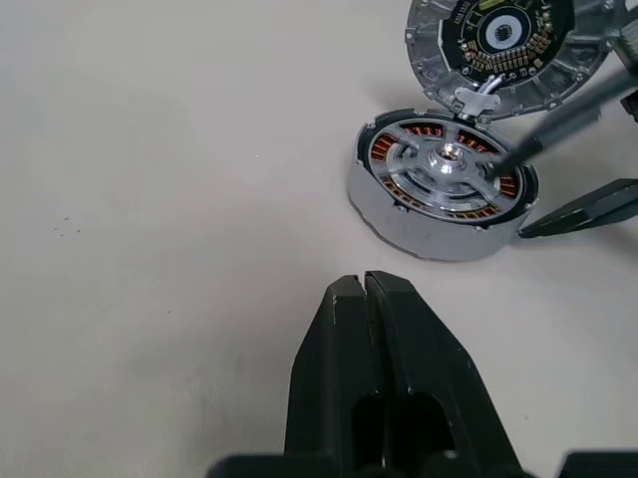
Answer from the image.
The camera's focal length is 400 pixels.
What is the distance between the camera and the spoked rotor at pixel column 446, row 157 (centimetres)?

19.5 cm from the camera.

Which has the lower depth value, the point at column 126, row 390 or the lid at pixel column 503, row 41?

The point at column 126, row 390 is closest.

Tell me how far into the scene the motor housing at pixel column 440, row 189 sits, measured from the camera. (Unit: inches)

Close to 7.2 in.

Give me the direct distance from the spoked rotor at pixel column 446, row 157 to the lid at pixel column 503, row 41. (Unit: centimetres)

Estimated: 5.9 cm.

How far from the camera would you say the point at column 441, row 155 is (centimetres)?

Roughly 19.5 cm from the viewpoint.

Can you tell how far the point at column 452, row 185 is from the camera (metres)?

About 0.185 m.

